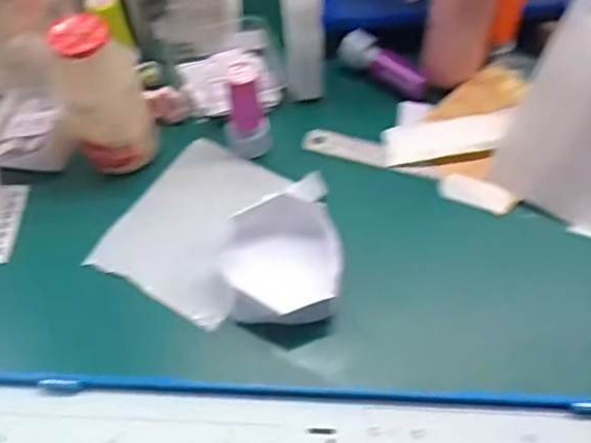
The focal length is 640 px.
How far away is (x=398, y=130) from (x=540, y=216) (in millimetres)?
98

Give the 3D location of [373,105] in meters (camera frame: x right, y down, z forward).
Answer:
(0.050, -0.074, 0.408)

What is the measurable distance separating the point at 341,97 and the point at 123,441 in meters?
0.241

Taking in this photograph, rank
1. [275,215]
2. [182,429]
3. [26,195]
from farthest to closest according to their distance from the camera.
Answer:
[26,195]
[275,215]
[182,429]

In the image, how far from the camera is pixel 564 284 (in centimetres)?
36.0

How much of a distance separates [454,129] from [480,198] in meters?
0.046

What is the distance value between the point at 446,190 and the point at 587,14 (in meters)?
0.119

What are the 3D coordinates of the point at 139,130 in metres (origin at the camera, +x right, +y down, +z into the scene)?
(-0.087, -0.051, 0.366)

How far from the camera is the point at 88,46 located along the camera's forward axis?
316 mm

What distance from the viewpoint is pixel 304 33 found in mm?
378

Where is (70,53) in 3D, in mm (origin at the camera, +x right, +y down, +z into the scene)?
(-108, -81, 314)

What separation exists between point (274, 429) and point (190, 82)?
0.224 meters

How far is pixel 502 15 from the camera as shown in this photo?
389mm

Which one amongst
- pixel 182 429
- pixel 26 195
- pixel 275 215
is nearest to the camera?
pixel 182 429

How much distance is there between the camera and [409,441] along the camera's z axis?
29.3 cm

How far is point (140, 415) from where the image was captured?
30.0 cm

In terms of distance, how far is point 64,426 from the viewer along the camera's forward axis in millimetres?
299

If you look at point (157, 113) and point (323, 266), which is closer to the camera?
point (323, 266)

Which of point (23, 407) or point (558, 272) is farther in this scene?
point (558, 272)

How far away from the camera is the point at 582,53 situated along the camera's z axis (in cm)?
33.9

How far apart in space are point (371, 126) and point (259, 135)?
0.071 meters

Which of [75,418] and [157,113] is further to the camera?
[157,113]

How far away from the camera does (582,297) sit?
357 mm
